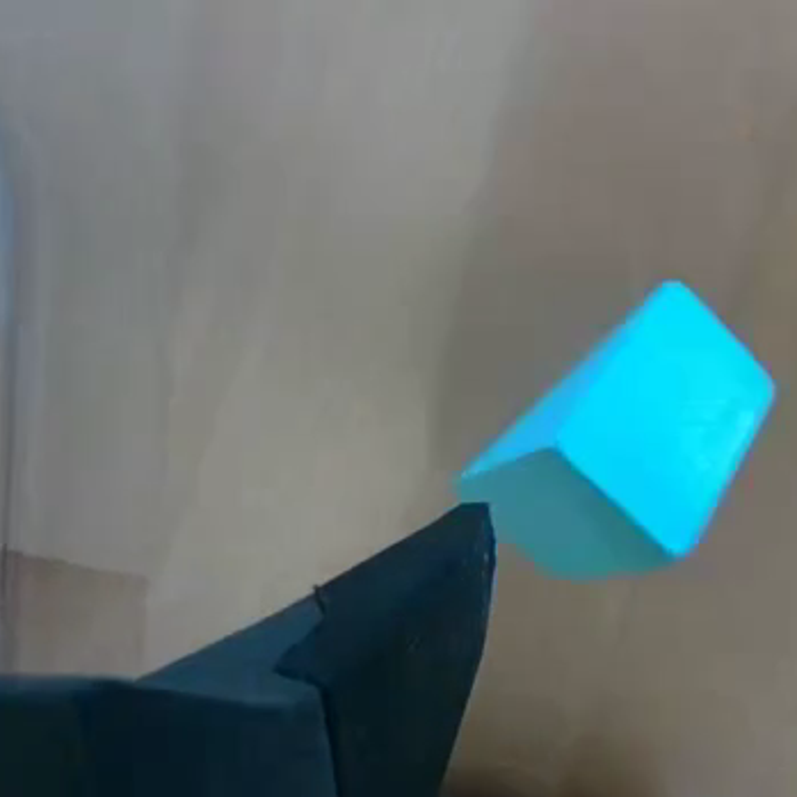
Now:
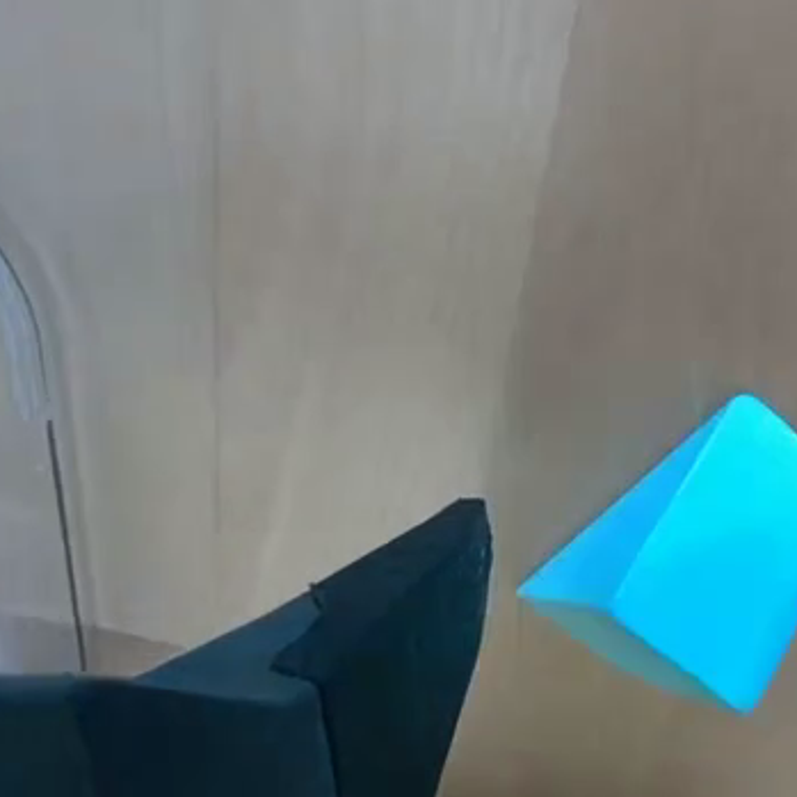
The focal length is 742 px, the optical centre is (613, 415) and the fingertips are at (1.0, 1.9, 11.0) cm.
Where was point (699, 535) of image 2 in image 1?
[638, 390]
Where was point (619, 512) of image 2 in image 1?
[559, 392]
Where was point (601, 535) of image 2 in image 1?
[544, 407]
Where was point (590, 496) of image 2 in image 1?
[529, 385]
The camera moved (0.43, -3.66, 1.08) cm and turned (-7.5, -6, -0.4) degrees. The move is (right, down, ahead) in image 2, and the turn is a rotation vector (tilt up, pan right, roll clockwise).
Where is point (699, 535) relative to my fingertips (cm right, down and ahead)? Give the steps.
Same point in image 1: (638, 390)
Lens distortion: small
Corrected for the turn = (638, 390) rotated by (7.5, 6, 0.4) degrees = (718, 291)
Shift in y = 291 - 535 = -244 px
Pixels from centre = 291 - 415 = -124 px
Depth = (focal length * move down - pixels from centre * move ahead) / shift = (742 * (-3.66) - (-124) * 1.08) / (-244) = (-2715.72 - (-133.92)) / (-244) = -2581.8 / (-244) = 10.6 cm
Right of the camera = (x - centre x) * depth / focal length = (699 - 613) * 10.6 / 742 = 1.2 cm
Down from the camera = (y - centre y) * depth / focal length = (535 - 415) * 10.6 / 742 = 1.7 cm
Offset = (right, down, depth) - fingertips = (1.2, 1.7, 10.6) - (1.0, 1.9, 11.0) = (0.2, -0.2, -0.4) cm
If I closed now, would that point be between the fingertips? yes
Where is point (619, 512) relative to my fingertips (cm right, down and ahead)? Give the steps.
Same point in image 1: (559, 392)
Lens distortion: small
Corrected for the turn = (559, 392) rotated by (7.5, 6, 0.4) degrees = (637, 294)
Shift in y = 294 - 512 = -218 px
Pixels from centre = 294 - 415 = -121 px
Depth = (focal length * move down - pixels from centre * move ahead) / shift = (742 * (-3.66) - (-121) * 1.08) / (-218) = (-2715.72 - (-130.68)) / (-218) = -2585.04 / (-218) = 11.9 cm
Right of the camera = (x - centre x) * depth / focal length = (619 - 613) * 11.9 / 742 = 0.1 cm
Down from the camera = (y - centre y) * depth / focal length = (512 - 415) * 11.9 / 742 = 1.6 cm
Offset = (right, down, depth) - fingertips = (0.1, 1.6, 11.9) - (1.0, 1.9, 11.0) = (-0.9, -0.3, 0.9) cm
If I closed now, would that point be between the fingertips? maybe
